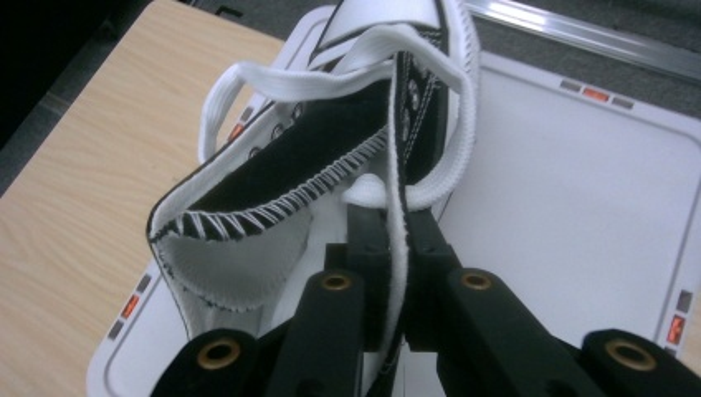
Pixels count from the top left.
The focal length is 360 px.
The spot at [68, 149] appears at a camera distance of 42.4 centimetres.
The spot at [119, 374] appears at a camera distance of 17.9 centimetres.
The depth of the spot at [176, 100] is 42.2 centimetres.
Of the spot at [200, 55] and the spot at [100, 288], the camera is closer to the spot at [100, 288].
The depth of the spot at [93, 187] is 40.6 centimetres.
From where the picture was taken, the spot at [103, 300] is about 37.0 centimetres away.
